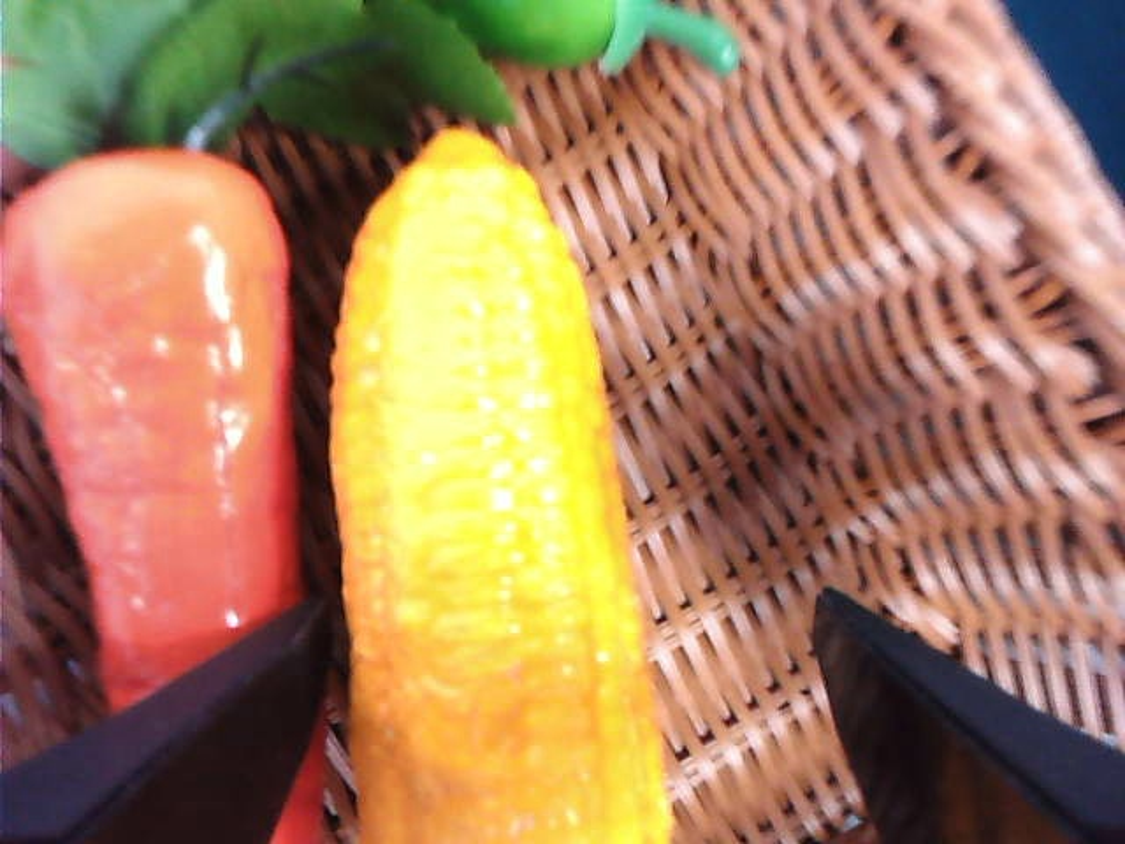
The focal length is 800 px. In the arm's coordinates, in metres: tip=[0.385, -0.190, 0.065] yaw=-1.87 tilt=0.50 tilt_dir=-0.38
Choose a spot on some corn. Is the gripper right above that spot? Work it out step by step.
Corn: pixel (477, 530)
Where the gripper would land: (582, 614)
Offset right in the image ~ -0.015 m
Offset up in the image ~ 0.012 m
Image right, in the arm's axes = (cos(yaw), sin(yaw)) = (cos(-1.87), sin(-1.87)) = (-0.295, -0.956)
Image up, in the arm's axes = (-sin(yaw), cos(yaw)) = (0.956, -0.295)
Move = offset right * image right + offset up * image up = -0.015 * (-0.295, -0.956) + 0.012 * (0.956, -0.295) = (0.016, 0.011) m
Target = tip + move = (0.385, -0.190) + (0.016, 0.011) = (0.401, -0.179) m
Distance to move = sqrt(0.016**2 + 0.011**2) = 0.019 m
Lined up (within 0.02 m)? 0.019 < 0.02, so yes
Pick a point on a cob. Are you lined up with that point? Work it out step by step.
Cob: pixel (565, 741)
Where the gripper would land: (582, 614)
Offset right in the image ~ -0.004 m
Offset up in the image ~ -0.016 m
Image right, in the arm's axes = (cos(yaw), sin(yaw)) = (cos(-1.87), sin(-1.87)) = (-0.295, -0.956)
Image up, in the arm's axes = (-sin(yaw), cos(yaw)) = (0.956, -0.295)
Move = offset right * image right + offset up * image up = -0.004 * (-0.295, -0.956) + (-0.016) * (0.956, -0.295) = (-0.014, 0.009) m
Target = tip + move = (0.385, -0.190) + (-0.014, 0.009) = (0.371, -0.181) m
Distance to move = sqrt((-0.014)**2 + 0.009**2) = 0.017 m
Lined up (within 0.02 m)? 0.017 < 0.02, so yes
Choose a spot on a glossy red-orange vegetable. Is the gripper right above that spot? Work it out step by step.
Glossy red-orange vegetable: pixel (150, 387)
Where the gripper would land: (582, 614)
Offset right in the image ~ -0.063 m
Offset up in the image ~ 0.033 m
Image right, in the arm's axes = (cos(yaw), sin(yaw)) = (cos(-1.87), sin(-1.87)) = (-0.295, -0.956)
Image up, in the arm's axes = (-sin(yaw), cos(yaw)) = (0.956, -0.295)
Move = offset right * image right + offset up * image up = -0.063 * (-0.295, -0.956) + 0.033 * (0.956, -0.295) = (0.050, 0.050) m
Target = tip + move = (0.385, -0.190) + (0.050, 0.050) = (0.435, -0.140) m
Distance to move = sqrt(0.050**2 + 0.050**2) = 0.071 m
Lined up (within 0.02 m)? 0.071 >= 0.02, so no
